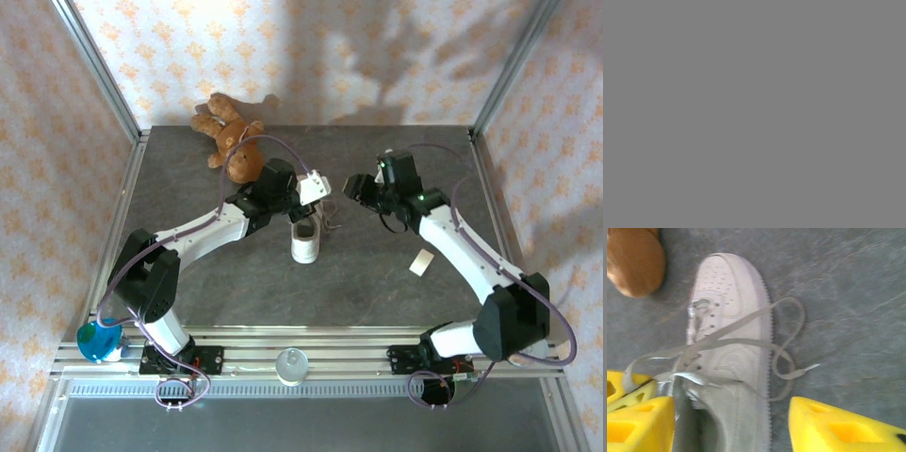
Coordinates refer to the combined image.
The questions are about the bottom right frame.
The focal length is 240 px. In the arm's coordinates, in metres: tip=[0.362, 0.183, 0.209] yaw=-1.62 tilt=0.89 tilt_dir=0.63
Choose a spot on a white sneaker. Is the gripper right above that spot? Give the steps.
White sneaker: pixel (731, 340)
Spot straight below the gripper: (846, 382)
Offset right in the image ≈ -0.102 m
Offset up in the image ≈ 0.045 m
Image right, in the arm's axes = (cos(yaw), sin(yaw)) = (cos(-1.62), sin(-1.62)) = (-0.049, -0.999)
Image up, in the arm's axes = (-sin(yaw), cos(yaw)) = (0.999, -0.049)
Move = offset right * image right + offset up * image up = -0.102 * (-0.049, -0.999) + 0.045 * (0.999, -0.049) = (0.050, 0.100) m
Goal = tip + move = (0.362, 0.183) + (0.050, 0.100) = (0.412, 0.283) m
Distance to move = sqrt(0.050^2 + 0.100^2) = 0.112 m
Lined up (within 0.02 m)? 0.112 >= 0.02, so no
